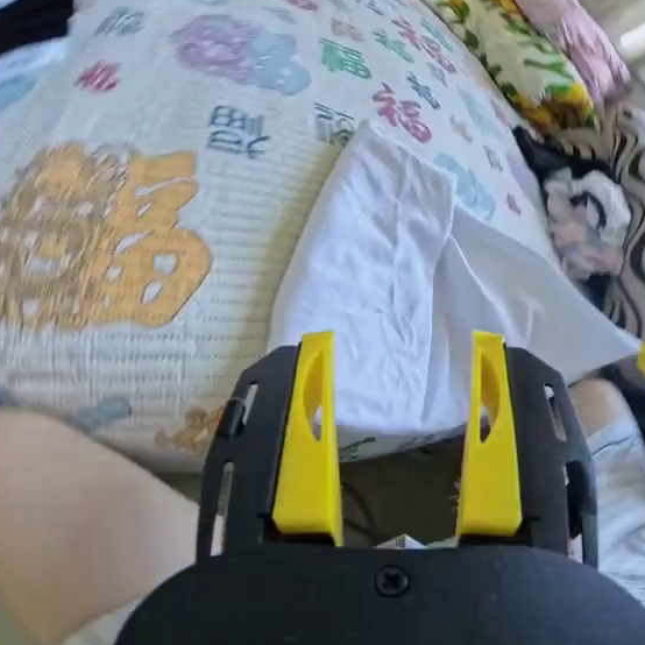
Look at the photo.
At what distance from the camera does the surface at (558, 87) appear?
It's 84.6 centimetres away.
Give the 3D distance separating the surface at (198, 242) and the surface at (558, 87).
Straight line: 142.1 centimetres.
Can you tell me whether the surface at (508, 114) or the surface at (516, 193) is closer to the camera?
the surface at (516, 193)
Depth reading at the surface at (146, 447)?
Maybe 23.6 centimetres.
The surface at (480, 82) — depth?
I'd estimate 85.9 centimetres.
